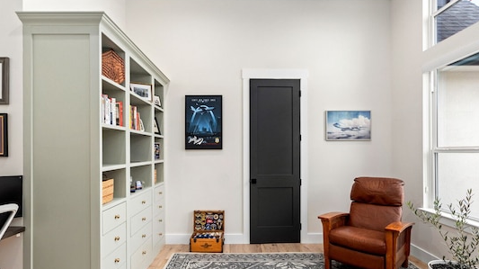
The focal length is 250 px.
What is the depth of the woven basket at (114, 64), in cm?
222.1
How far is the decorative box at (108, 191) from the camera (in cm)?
208.8
